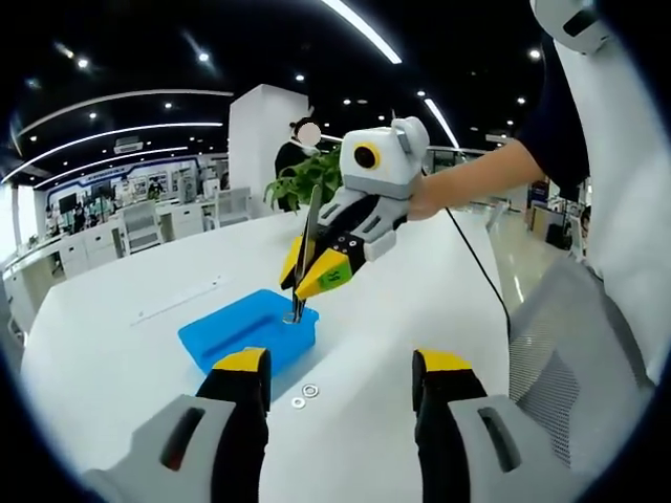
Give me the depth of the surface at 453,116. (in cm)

About 379.3 centimeters

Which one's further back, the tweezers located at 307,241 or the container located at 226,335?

The container

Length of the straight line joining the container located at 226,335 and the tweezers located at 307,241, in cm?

About 22.7 centimeters

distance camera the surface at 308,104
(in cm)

About 332.0 centimeters

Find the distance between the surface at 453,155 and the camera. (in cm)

About 467.5 centimeters

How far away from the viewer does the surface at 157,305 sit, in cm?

About 34.2 centimeters

